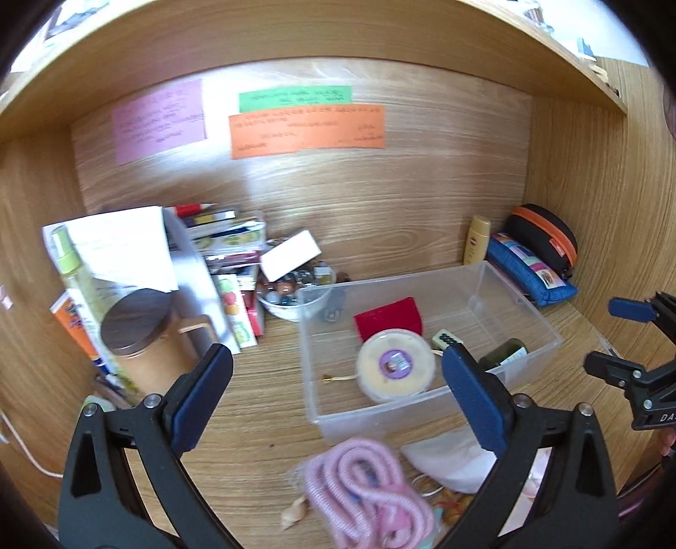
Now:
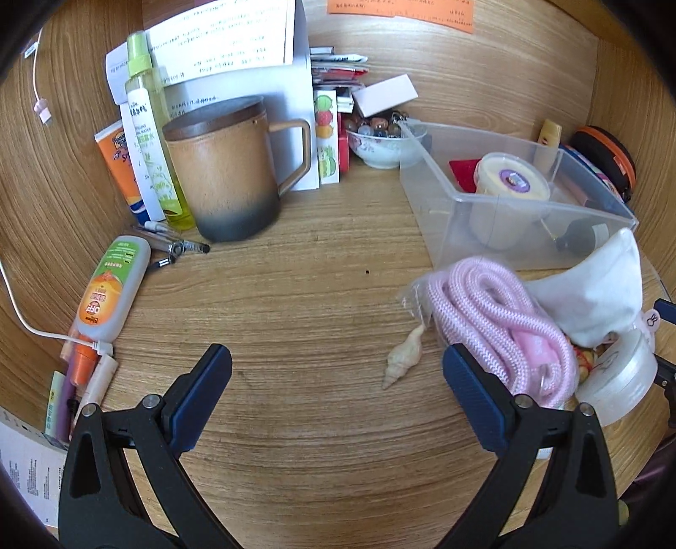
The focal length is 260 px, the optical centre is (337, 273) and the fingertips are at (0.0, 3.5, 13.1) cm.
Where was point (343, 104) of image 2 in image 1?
[245, 283]
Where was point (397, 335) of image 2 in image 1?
[292, 496]
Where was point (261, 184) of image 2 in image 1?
[184, 372]
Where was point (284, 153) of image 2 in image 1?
[200, 338]
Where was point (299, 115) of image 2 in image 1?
[205, 306]
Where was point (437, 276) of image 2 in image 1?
[316, 461]
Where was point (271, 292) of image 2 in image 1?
[204, 459]
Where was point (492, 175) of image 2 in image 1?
[371, 364]
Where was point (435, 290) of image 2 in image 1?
[311, 475]
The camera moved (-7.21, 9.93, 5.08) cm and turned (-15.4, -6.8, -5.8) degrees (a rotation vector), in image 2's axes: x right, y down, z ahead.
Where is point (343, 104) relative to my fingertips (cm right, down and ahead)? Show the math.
Same point in image 1: (245, 283)
Lens distortion: too large to triangulate
Estimated depth ≈ 22.3 cm
Right of the camera ≈ 0.6 cm
Down from the camera ≈ -17.0 cm
Offset = (right, down, depth) − fingertips = (0.6, -17.0, 22.3) − (0.0, 3.5, 13.1) = (0.6, -20.5, 9.2) cm
If I closed now, would that point be between the fingertips? no
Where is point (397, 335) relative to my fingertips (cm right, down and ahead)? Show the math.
Same point in image 1: (292, 496)
Lens distortion: too large to triangulate
Estimated depth ≈ 15.8 cm
Right of the camera ≈ 3.8 cm
Down from the camera ≈ 3.9 cm
Offset = (right, down, depth) − fingertips = (3.8, 3.9, 15.8) − (0.0, 3.5, 13.1) = (3.8, 0.4, 2.7) cm
If I closed now, would that point be between the fingertips? no
